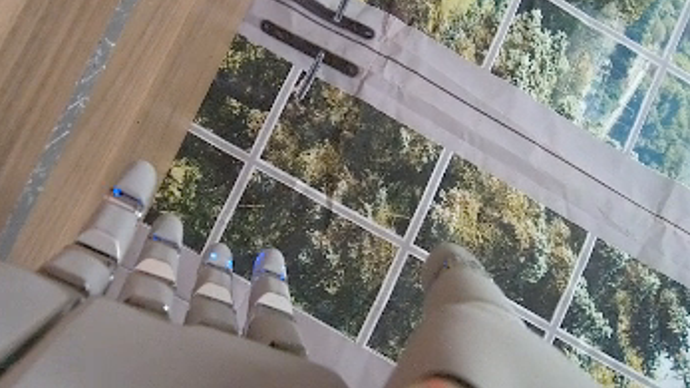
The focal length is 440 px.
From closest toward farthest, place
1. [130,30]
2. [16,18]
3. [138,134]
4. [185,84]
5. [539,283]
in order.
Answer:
[16,18] → [130,30] → [138,134] → [185,84] → [539,283]

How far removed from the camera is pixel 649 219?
59.0 centimetres

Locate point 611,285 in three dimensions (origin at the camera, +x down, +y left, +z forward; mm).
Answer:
(103, -311, 573)

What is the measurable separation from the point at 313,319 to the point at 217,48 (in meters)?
0.293

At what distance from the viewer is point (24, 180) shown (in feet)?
0.690

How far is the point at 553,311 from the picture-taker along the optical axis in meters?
0.556

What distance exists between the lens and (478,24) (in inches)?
22.50

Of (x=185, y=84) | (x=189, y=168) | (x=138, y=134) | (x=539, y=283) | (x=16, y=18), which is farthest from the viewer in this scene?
(x=539, y=283)

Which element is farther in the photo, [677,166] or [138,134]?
[677,166]

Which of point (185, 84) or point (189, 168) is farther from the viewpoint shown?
point (189, 168)

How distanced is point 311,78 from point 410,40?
0.414 ft

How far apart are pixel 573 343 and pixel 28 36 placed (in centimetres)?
59.8

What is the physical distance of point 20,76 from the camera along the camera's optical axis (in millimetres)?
176

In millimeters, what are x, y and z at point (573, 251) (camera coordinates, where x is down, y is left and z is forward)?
(65, -266, 567)

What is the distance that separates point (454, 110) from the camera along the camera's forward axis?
1.811 ft

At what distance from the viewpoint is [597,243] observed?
575 mm

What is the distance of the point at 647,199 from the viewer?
59.3cm

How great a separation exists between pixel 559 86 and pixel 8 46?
1.892ft

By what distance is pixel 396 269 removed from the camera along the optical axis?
20.44 inches

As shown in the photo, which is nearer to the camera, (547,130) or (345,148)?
(345,148)

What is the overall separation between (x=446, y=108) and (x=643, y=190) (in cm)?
25.9

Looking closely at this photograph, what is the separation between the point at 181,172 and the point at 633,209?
54.0 centimetres

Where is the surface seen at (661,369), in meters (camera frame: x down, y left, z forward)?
(0.194, -0.369, 0.574)
